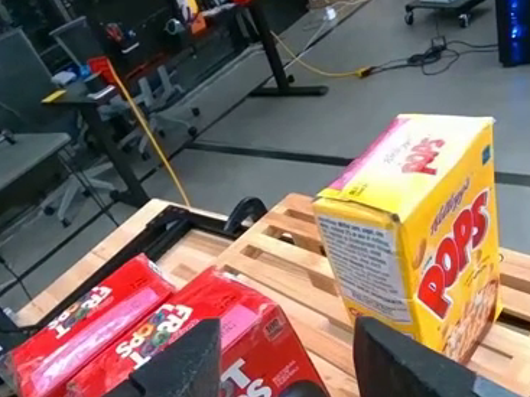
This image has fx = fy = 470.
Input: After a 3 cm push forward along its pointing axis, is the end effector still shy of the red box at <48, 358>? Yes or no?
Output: yes
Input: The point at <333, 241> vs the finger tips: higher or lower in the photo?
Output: higher
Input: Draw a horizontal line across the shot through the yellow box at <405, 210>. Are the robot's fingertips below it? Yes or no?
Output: yes
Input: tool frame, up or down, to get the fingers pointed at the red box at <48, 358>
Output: down
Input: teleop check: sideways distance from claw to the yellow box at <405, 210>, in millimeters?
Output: 45 mm to the right
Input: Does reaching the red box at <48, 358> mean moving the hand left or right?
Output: left
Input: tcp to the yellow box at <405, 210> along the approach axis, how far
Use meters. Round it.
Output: 0.07 m
